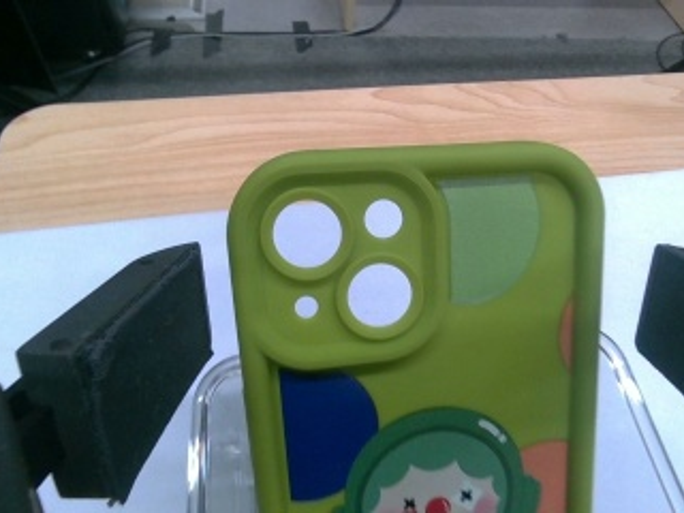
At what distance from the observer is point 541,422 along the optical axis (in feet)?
0.332

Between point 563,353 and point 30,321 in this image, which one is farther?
point 30,321

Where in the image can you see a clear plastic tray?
(214,439)

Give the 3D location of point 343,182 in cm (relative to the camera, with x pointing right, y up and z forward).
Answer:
(0.0, 1.5, 9.4)

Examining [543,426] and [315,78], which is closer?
[543,426]

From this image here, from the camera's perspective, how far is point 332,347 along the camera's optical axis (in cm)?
9.6

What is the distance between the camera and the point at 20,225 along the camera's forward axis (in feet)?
0.766

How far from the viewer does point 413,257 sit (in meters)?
0.096

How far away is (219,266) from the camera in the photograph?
0.204 meters

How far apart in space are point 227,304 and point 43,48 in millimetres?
1421

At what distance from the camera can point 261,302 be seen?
0.095 m

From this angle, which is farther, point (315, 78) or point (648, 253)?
point (315, 78)

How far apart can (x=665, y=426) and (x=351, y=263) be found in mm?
161

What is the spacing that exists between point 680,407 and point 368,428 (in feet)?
0.502

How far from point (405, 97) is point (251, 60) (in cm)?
126.3

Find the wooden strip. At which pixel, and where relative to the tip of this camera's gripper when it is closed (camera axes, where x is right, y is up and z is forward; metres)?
(187,137), offset (-0.104, 0.069, 0.157)

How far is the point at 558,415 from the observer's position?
10.1 centimetres

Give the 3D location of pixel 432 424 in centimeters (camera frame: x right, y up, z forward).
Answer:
(2.0, -3.7, 10.1)

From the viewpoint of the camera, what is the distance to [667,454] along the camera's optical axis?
0.550 feet
